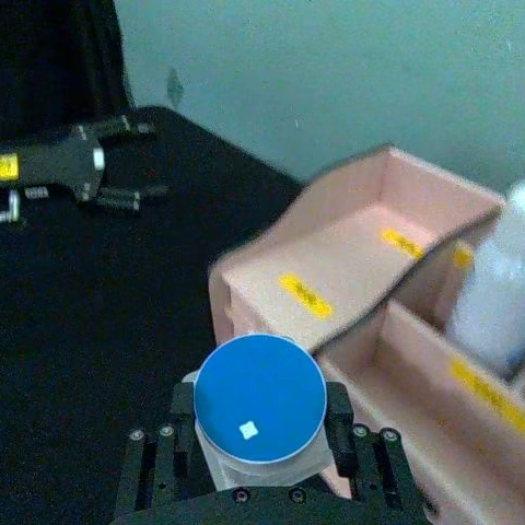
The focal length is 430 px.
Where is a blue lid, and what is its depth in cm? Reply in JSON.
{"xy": [258, 387], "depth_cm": 15.2}
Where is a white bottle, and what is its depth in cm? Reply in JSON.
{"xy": [523, 263], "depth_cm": 20.4}
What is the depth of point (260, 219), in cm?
53.8
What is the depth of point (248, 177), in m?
0.62
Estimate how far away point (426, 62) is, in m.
0.39
